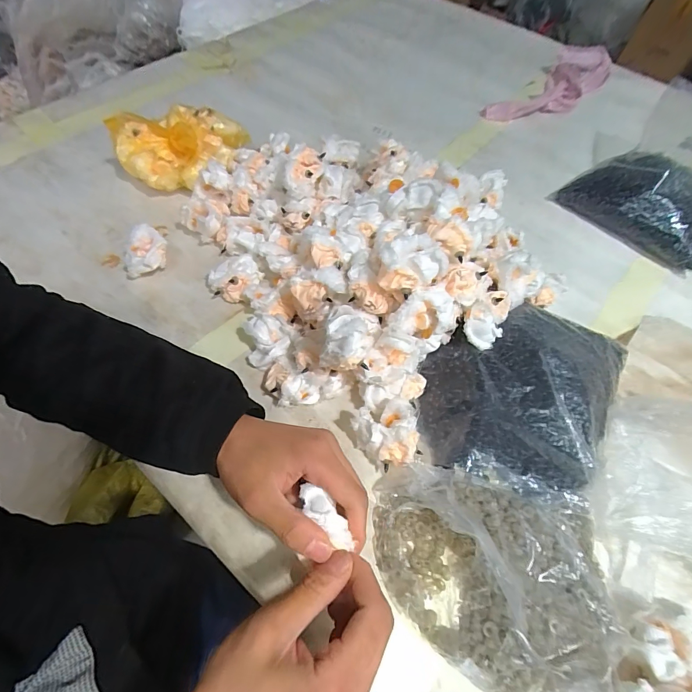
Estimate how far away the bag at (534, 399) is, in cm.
37.3
